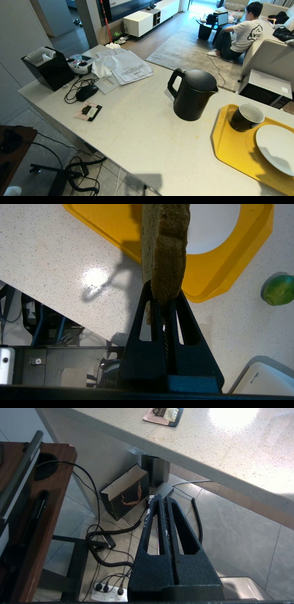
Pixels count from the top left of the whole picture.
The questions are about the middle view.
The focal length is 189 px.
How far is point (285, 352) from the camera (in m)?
0.538
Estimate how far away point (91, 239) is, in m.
0.398
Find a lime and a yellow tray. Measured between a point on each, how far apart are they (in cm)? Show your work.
Lime: pixel (282, 289), depth ≈ 42.6 cm
Yellow tray: pixel (217, 277), depth ≈ 44.7 cm
Difference across the image ≈ 14.3 cm
Depth difference = 44.7 − 42.6 = 2.1 cm
Total distance = √(difference across the image² + depth difference²) = √(14.3² + 2.1²) = 14.5 cm
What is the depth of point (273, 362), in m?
0.540
